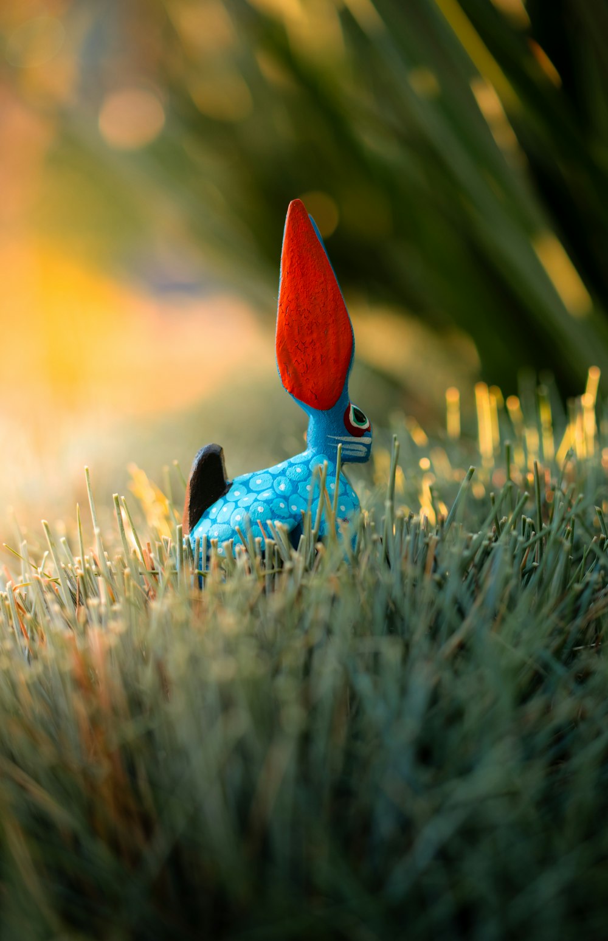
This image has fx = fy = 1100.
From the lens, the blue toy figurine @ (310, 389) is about 26.6 cm away.
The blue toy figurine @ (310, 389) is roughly 4.0 cm across.
